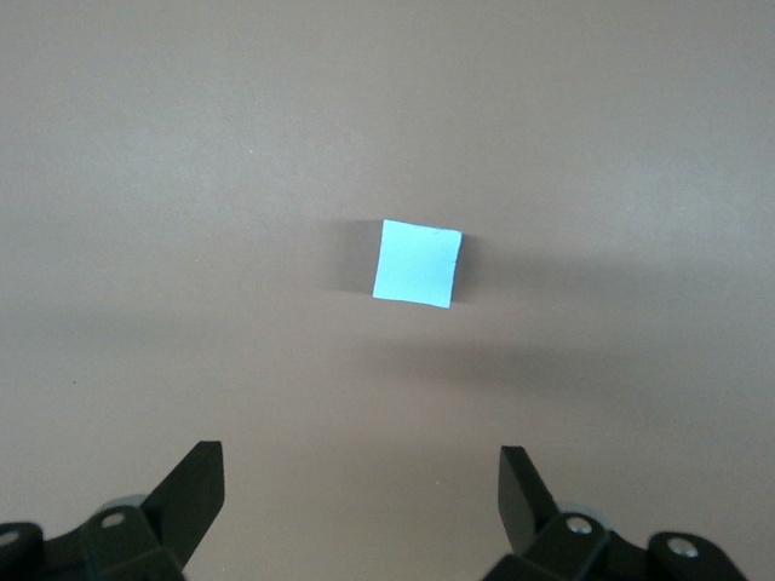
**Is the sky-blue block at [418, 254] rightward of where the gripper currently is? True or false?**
True.

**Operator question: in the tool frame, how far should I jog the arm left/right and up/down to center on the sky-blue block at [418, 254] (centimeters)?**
Right by 3.0cm, up by 7.6cm.

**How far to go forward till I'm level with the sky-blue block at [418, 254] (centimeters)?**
Roughly 19.3cm.

